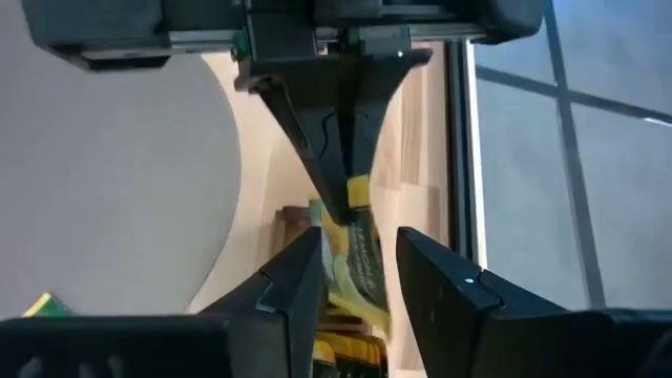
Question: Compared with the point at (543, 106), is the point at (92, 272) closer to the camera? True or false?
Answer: true

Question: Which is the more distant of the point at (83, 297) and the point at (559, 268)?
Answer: the point at (559, 268)

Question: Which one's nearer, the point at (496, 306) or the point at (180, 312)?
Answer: the point at (496, 306)

